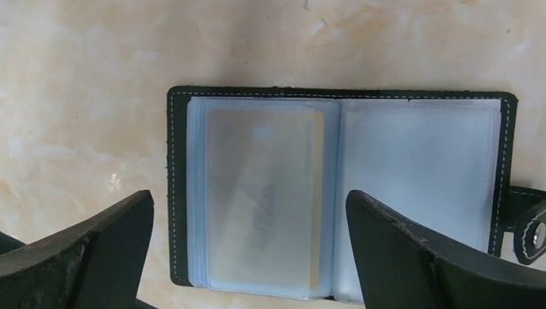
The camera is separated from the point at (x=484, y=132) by 16cm.
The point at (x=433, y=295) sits 8cm from the camera.
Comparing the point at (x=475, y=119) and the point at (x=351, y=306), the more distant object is the point at (x=351, y=306).
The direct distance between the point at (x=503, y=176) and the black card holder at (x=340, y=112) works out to 7cm.
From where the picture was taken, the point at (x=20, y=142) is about 20cm away.
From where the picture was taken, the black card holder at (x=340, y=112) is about 17cm away.
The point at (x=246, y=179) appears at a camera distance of 17cm.
